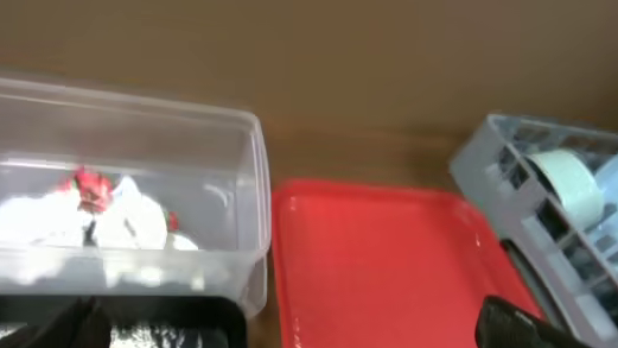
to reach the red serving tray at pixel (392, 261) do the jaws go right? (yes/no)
Yes.
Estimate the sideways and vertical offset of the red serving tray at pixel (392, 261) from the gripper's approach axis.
11.4 cm right, 20.8 cm down.
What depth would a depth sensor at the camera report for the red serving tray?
44.4 cm.
